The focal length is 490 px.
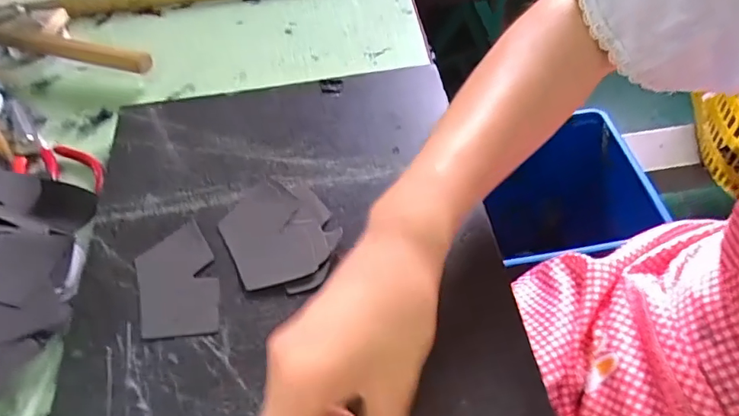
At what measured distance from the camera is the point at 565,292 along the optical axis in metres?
0.431

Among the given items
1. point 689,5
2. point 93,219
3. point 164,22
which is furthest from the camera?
point 164,22

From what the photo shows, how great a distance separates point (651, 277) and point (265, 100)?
367mm

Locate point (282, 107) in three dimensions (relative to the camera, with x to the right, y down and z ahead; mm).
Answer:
(-79, -91, 447)

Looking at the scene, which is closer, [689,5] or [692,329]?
[689,5]

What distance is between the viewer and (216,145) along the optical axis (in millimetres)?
424

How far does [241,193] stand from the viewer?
1.277 feet

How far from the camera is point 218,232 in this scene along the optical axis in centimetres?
36.7

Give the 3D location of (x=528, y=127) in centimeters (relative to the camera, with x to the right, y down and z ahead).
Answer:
(9.7, -4.9, 30.0)

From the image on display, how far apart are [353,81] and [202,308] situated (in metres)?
0.247

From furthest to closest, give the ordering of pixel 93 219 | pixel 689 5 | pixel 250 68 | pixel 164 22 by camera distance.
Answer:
pixel 164 22
pixel 250 68
pixel 93 219
pixel 689 5

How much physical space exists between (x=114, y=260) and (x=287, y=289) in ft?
0.444

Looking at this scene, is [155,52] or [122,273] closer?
[122,273]

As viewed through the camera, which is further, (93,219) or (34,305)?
(93,219)

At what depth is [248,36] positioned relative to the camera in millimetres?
552

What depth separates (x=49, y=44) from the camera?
0.524 m

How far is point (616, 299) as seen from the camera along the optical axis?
0.391m

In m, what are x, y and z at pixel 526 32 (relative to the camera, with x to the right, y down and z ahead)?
(0.103, -0.115, 0.322)

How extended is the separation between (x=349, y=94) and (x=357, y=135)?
54 mm

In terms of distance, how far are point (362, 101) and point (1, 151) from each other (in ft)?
1.087

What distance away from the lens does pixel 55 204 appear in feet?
1.324

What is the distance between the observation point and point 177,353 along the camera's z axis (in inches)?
12.45

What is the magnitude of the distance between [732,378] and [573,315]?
123mm
